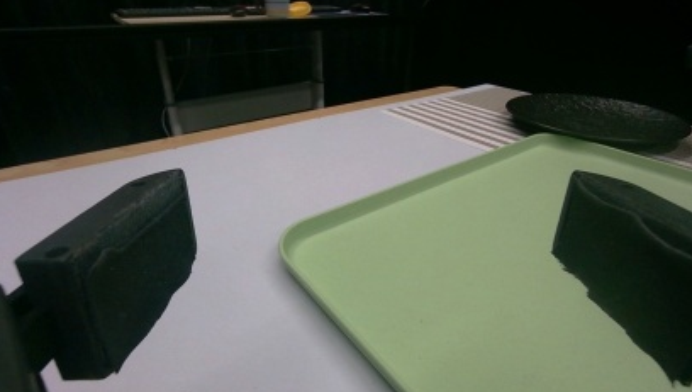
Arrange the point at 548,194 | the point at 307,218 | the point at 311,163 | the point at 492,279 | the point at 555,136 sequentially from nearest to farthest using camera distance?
the point at 492,279 → the point at 307,218 → the point at 548,194 → the point at 311,163 → the point at 555,136

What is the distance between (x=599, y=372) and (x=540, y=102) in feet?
1.516

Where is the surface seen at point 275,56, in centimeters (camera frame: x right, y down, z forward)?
(-33.8, -66.9, 177.1)

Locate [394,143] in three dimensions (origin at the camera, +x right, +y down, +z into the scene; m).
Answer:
(0.060, -0.065, 0.456)

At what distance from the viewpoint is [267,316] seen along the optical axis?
21.4 centimetres

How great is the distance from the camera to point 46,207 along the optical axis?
0.317 meters

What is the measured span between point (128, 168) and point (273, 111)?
1.409m

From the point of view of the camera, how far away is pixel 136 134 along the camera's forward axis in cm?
165.5

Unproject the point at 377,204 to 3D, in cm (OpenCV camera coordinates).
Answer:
(2.7, 0.7, 31.2)

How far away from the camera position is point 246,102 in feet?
5.580

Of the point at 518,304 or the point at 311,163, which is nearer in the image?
the point at 518,304

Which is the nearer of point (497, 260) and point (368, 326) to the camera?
point (368, 326)

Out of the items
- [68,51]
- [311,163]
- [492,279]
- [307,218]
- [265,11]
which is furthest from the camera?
[68,51]

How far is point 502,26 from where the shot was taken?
116.3 cm

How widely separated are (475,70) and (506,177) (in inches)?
42.46

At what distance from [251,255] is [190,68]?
5.535 ft

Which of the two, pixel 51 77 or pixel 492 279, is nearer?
pixel 492 279

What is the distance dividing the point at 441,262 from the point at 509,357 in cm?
7.8

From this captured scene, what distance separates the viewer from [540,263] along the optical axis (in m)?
0.251

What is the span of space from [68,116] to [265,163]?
1.514 metres

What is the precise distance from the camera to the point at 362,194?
34.2 centimetres

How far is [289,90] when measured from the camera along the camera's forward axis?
67.85 inches

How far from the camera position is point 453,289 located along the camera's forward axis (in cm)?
22.9
